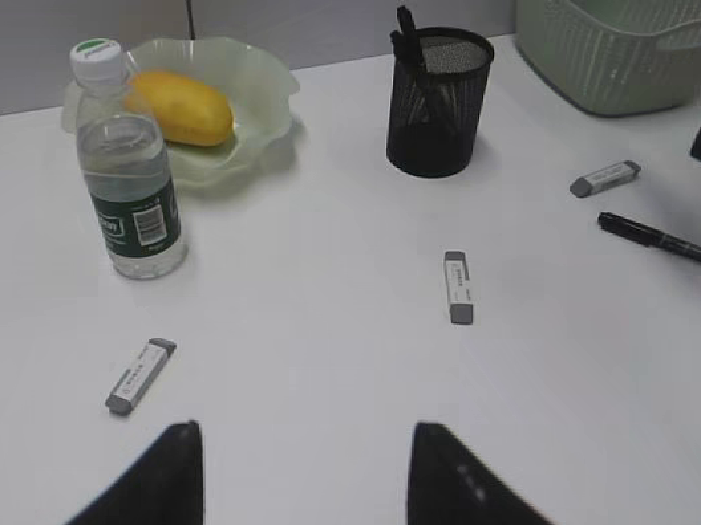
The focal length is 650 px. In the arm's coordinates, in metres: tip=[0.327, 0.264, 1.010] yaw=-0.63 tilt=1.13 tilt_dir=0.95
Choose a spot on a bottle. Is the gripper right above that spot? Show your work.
Bottle: at (122, 155)
Going straight down, the gripper lands: below the image
Error right in the image ≈ -0.117 m
Error up in the image ≈ 0.301 m
Image right, in the arm's axes = (cos(yaw), sin(yaw)) = (cos(-0.63), sin(-0.63)) = (0.808, -0.589)
Image up, in the arm's axes = (-sin(yaw), cos(yaw)) = (0.589, 0.808)
Move = error right × image right + error up × image up = -0.117 × (0.808, -0.589) + 0.301 × (0.589, 0.808) = (0.083, 0.312) m
Goal = tip + move = (0.327, 0.264) + (0.083, 0.312) = (0.410, 0.576) m
Distance to move = √(0.083² + 0.312²) = 0.323 m
Lined up (within 0.02 m)? 0.323 ≥ 0.02, so no
